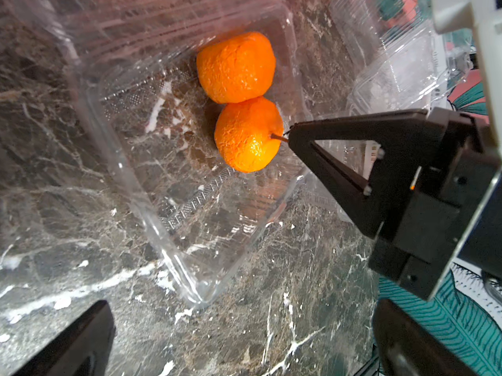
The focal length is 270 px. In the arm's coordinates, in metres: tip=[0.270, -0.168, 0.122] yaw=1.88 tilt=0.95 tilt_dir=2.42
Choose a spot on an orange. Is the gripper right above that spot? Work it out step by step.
Orange: pixel (238, 62)
Where the gripper would land: (106, 246)
Error right in the picture ≈ 0.065 m
Error up in the picture ≈ 0.109 m
Picture right, in the arm's axes = (cos(yaw), sin(yaw)) = (cos(1.88), sin(1.88)) = (-0.304, 0.953)
Picture up, in the arm's axes = (-sin(yaw), cos(yaw)) = (-0.953, -0.304)
Move = error right · picture right + error up · picture up = 0.065 · (-0.304, 0.953) + 0.109 · (-0.953, -0.304) = (-0.124, 0.029) m
Target = tip + move = (0.270, -0.168) + (-0.124, 0.029) = (0.146, -0.139) m
Distance to move = √((-0.124)² + 0.029²) = 0.127 m
Lined up (within 0.02 m)? 0.127 ≥ 0.02, so no
